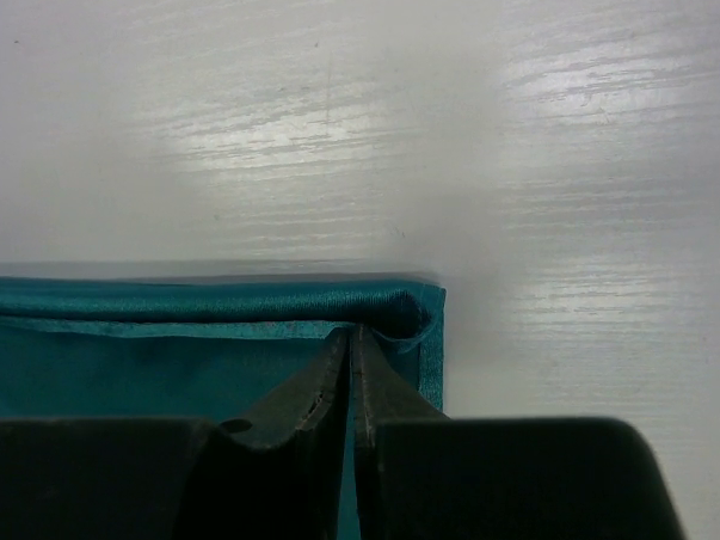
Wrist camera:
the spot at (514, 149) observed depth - 141 millimeters
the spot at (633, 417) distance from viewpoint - 159 millimeters
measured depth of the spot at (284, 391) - 93 millimeters
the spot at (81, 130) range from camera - 162 millimeters
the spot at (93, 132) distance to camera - 162 millimeters
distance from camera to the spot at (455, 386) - 167 millimeters
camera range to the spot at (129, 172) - 164 millimeters
